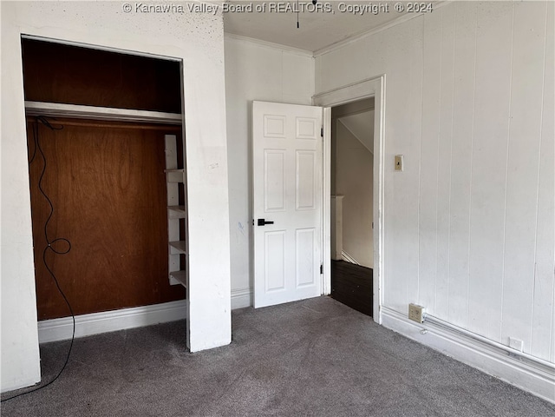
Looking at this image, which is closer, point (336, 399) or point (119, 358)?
point (336, 399)

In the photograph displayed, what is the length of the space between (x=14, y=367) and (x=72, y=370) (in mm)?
356

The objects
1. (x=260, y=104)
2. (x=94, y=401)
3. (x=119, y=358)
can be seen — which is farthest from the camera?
(x=260, y=104)

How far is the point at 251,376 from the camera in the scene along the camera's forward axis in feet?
8.16

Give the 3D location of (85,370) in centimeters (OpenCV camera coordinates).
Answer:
(-131, 110, 258)

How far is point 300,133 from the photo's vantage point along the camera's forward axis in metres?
3.89

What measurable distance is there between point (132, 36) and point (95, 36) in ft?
0.73

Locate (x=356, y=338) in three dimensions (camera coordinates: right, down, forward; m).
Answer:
(0.64, 1.05, 3.07)

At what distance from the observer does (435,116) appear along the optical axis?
9.27 feet

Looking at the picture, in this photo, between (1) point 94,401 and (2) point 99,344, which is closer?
(1) point 94,401

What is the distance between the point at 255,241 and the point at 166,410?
1.81m

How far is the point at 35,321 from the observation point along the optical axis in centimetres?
235

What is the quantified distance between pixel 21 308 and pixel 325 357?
2014 mm

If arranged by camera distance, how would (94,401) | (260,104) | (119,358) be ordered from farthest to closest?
(260,104) → (119,358) → (94,401)

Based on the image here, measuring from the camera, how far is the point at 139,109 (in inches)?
129

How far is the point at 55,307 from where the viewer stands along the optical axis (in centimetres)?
308

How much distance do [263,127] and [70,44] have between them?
1760mm

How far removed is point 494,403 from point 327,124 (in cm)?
285

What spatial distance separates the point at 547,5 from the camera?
215 cm

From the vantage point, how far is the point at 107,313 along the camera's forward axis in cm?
324

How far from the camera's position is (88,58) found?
3.08 metres

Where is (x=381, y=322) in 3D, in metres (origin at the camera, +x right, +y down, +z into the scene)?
(0.92, 1.01, 3.35)

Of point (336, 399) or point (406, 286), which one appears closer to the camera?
point (336, 399)
